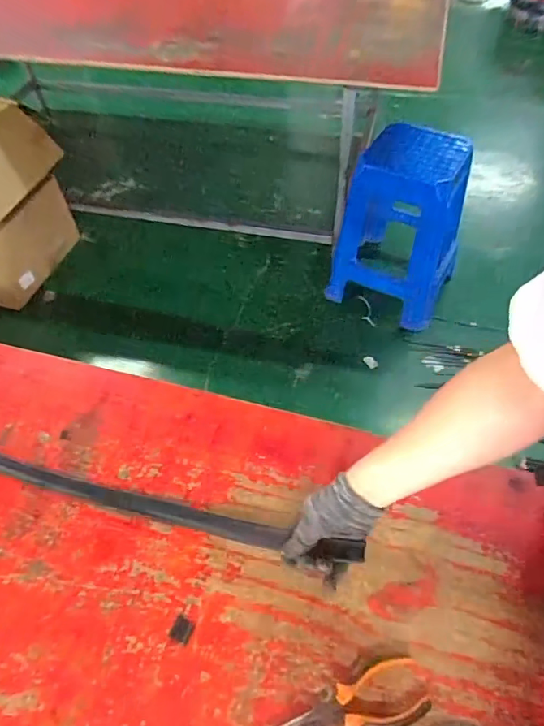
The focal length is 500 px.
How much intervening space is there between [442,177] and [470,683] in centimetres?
141.7

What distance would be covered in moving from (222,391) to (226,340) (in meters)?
0.212

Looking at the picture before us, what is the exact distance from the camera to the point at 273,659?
535 millimetres

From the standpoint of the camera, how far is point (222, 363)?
5.721ft

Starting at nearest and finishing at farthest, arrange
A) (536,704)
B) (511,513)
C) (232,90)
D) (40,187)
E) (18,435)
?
1. (536,704)
2. (511,513)
3. (18,435)
4. (40,187)
5. (232,90)

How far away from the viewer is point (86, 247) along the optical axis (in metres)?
1.987

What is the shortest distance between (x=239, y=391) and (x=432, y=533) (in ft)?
3.661

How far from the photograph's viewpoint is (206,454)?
692 millimetres

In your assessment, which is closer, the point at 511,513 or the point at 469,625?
the point at 469,625

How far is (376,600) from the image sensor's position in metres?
0.570

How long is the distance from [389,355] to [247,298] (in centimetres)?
55.9

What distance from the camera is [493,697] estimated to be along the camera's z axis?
0.513 meters

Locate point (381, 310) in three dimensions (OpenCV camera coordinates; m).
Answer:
(0.401, -0.192, 1.844)

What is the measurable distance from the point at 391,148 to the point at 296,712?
1.561 m

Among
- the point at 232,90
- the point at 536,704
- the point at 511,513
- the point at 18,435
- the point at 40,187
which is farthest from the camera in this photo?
the point at 232,90

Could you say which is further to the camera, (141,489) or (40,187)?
(40,187)

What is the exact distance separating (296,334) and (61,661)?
4.452 ft

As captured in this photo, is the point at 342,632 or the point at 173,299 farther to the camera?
the point at 173,299

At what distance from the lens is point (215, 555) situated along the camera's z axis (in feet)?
1.982

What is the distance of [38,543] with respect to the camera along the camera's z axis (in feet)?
2.038

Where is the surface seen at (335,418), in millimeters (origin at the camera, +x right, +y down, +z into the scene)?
(217, 189, 1707)

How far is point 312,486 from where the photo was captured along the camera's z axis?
65.6cm

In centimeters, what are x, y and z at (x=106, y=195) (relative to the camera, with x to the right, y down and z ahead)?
(-74.1, -75.1, 225.1)
